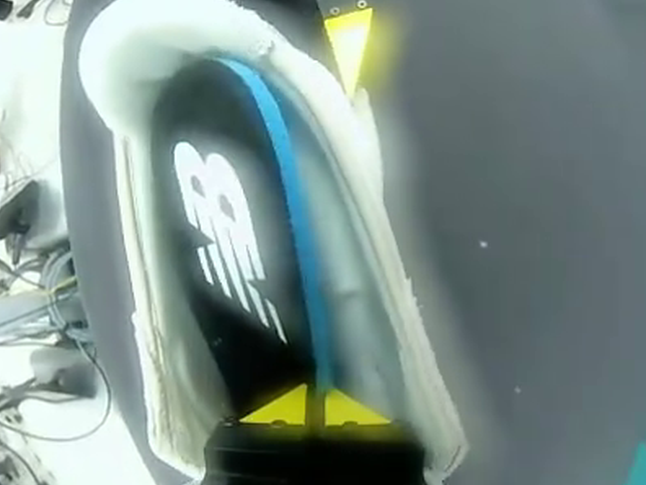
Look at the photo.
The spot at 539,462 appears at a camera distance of 6.3 inches.
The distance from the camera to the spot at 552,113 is 5.6 inches.
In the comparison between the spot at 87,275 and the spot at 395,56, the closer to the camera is the spot at 395,56.
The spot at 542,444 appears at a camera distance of 6.2 inches.
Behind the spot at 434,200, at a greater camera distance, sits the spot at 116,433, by 37.8 inches.
